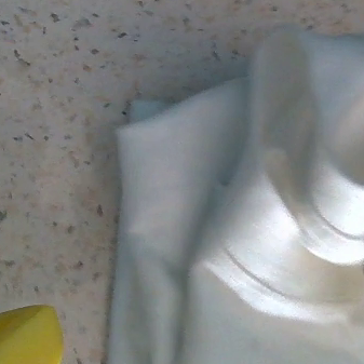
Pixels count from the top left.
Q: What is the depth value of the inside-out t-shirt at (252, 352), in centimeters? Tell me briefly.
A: From the lens, the inside-out t-shirt at (252, 352) is about 14.4 centimeters away.
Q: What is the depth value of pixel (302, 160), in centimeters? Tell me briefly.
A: From the lens, pixel (302, 160) is about 12.5 centimeters away.
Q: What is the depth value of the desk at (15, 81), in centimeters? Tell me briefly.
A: From the lens, the desk at (15, 81) is about 15.1 centimeters away.
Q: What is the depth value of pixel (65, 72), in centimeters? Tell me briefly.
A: From the lens, pixel (65, 72) is about 15.7 centimeters away.
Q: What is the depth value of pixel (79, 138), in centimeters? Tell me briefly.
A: From the lens, pixel (79, 138) is about 16.1 centimeters away.
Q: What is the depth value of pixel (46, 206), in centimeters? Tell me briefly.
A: From the lens, pixel (46, 206) is about 15.9 centimeters away.
